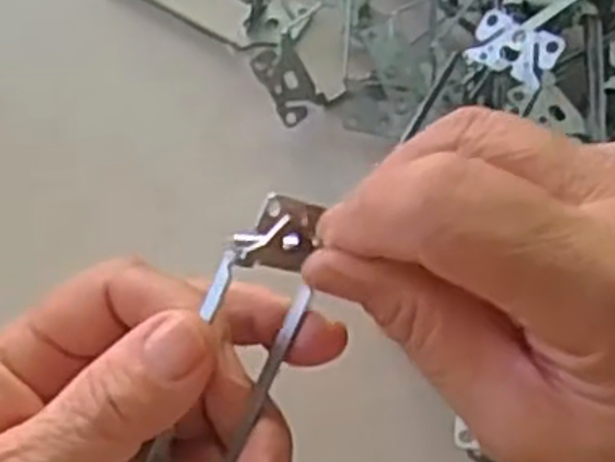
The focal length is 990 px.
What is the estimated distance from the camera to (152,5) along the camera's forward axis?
414 millimetres

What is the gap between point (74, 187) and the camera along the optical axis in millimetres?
388

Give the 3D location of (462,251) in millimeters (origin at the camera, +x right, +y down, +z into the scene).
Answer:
(31, 4, 208)

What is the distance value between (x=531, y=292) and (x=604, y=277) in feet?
0.047

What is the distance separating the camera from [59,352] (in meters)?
0.267

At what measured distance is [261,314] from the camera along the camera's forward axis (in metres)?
0.287

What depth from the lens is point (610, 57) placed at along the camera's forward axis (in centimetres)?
38.4

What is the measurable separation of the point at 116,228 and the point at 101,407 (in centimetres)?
14.9

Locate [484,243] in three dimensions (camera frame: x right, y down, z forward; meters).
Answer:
(0.035, 0.002, 0.206)

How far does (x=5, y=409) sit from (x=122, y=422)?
4.3 cm

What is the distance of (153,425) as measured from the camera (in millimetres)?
247

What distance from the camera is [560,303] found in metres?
0.211

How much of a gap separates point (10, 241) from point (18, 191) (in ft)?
0.073

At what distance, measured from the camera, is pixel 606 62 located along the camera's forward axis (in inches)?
15.02

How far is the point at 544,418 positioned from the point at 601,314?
1.46 inches

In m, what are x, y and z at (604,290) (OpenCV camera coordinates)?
(0.059, 0.012, 0.208)

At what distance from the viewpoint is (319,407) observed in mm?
353
